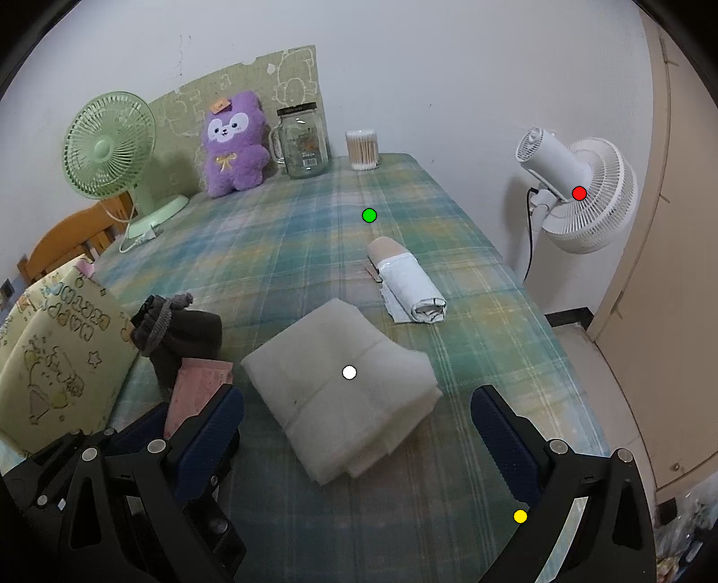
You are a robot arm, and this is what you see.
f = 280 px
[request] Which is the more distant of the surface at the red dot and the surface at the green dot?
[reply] surface at the red dot
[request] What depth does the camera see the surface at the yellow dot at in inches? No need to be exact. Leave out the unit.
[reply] 3
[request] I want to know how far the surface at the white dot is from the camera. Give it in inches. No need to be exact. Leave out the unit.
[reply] 5
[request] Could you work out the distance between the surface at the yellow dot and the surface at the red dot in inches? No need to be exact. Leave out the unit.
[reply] 23
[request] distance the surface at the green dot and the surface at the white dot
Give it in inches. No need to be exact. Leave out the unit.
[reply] 9
